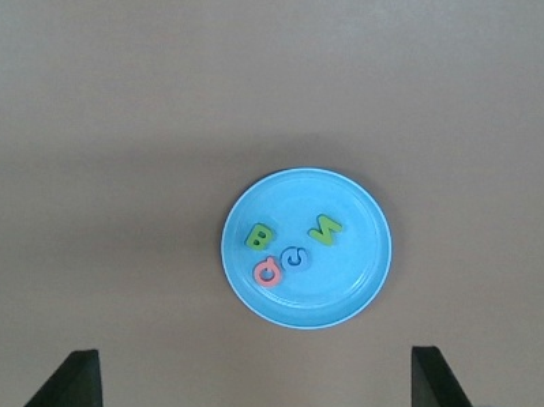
Q: Find the true width of the blue plate. Give it in cm.
A: 19.9
Q: What's the z-distance of the blue plate from the camera, in cm?
A: 64.3
